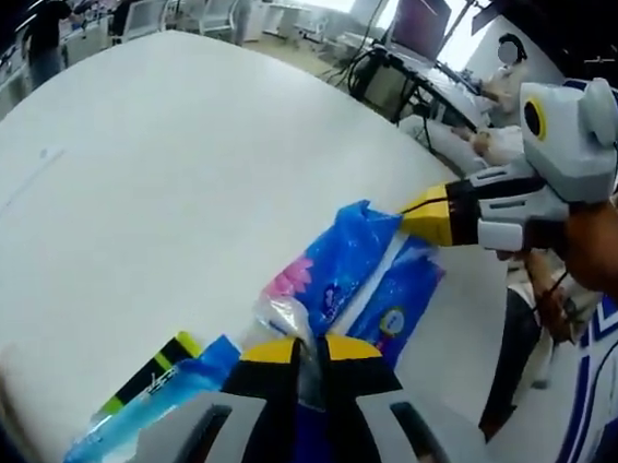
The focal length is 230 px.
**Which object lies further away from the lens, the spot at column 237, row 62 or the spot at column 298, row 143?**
the spot at column 237, row 62

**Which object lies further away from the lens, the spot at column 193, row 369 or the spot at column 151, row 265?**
the spot at column 151, row 265

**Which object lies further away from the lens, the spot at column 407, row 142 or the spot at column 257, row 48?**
the spot at column 257, row 48

